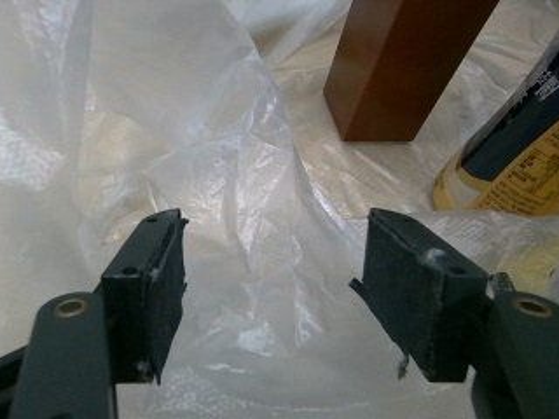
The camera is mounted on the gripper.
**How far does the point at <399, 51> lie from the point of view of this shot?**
Approx. 20.1 cm.

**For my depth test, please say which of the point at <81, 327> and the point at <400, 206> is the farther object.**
The point at <400, 206>.

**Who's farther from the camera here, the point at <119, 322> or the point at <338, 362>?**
The point at <338, 362>.

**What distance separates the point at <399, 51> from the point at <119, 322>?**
Approx. 19.1 cm.

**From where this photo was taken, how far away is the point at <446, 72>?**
Approx. 21.6 cm.

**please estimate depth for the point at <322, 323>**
Approx. 16.6 cm.

